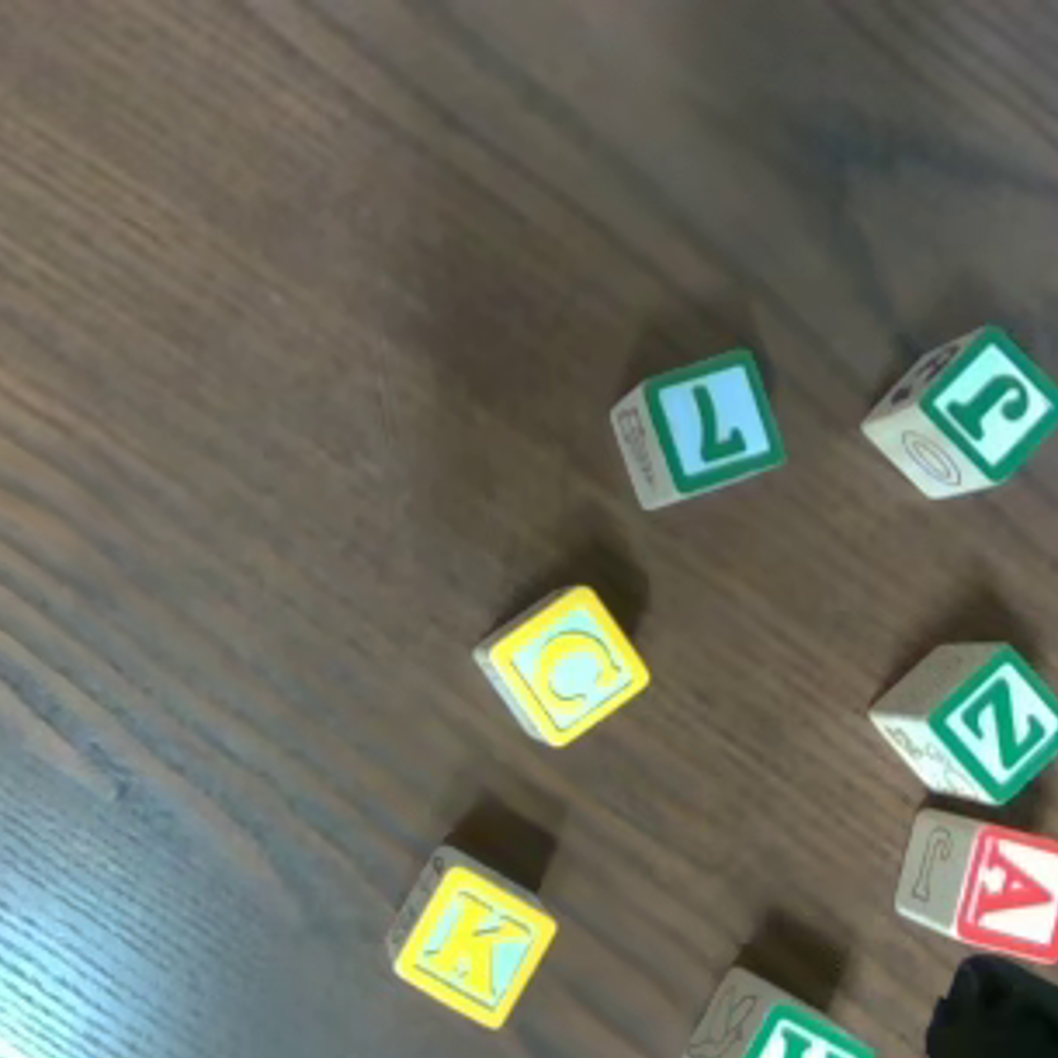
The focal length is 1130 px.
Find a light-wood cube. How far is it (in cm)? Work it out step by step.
Position in the image: (973, 716)
Edge pixels: (920, 662), (1030, 783)
Size in the image = √((1030 − 920)² + (783 − 662)²) = 164 px
Real size ≈ 4.0 cm
Distance from the camera = focal length × real size ÷ size in the image = 1130 × 4.0 ÷ 164 = 27.6 cm
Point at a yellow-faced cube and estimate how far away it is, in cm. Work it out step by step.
Position in the image: (563, 664)
Edge pixels: (524, 611), (602, 721)
Size in the image = √((602 − 524)² + (721 − 611)²) = 135 px
Real size ≈ 3.3 cm
Distance from the camera = focal length × real size ÷ size in the image = 1130 × 3.3 ÷ 135 = 27.6 cm
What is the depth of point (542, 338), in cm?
30.9
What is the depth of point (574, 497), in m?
0.307
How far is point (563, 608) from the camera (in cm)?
27.5
